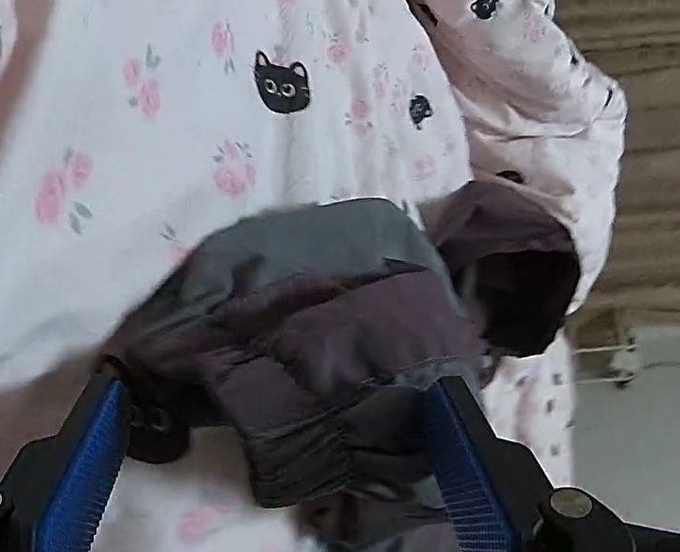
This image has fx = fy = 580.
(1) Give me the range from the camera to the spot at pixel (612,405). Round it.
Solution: 2.27 m
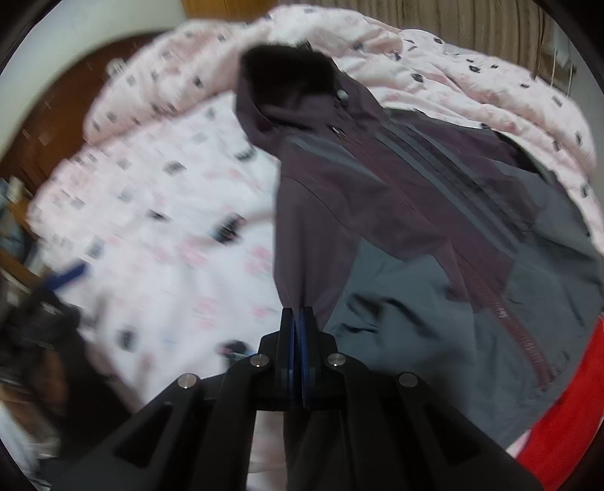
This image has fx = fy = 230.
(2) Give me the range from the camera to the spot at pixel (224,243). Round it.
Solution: 0.21 m
